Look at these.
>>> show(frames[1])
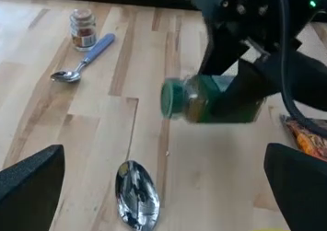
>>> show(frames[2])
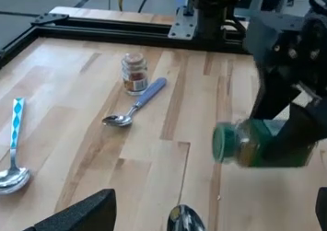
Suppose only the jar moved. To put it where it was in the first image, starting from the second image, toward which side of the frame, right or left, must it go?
Left.
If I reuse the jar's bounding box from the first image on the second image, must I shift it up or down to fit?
Down.
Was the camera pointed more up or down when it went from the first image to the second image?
Up.
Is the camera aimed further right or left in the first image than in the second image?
Right.
